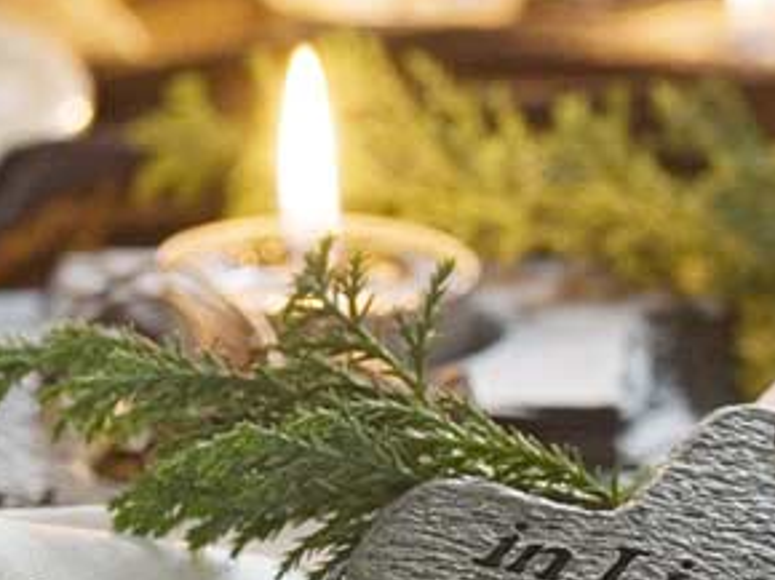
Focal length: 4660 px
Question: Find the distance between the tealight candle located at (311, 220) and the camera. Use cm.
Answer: Depth: 63.3 centimetres.

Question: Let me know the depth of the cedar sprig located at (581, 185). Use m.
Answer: I'd estimate 0.688 metres.

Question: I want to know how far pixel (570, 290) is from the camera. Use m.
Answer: The camera is 0.669 metres from pixel (570, 290).

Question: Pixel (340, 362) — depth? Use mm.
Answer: 501 millimetres.

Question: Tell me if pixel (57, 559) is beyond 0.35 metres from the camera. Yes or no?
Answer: yes

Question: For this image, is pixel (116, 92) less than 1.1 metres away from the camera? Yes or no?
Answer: yes

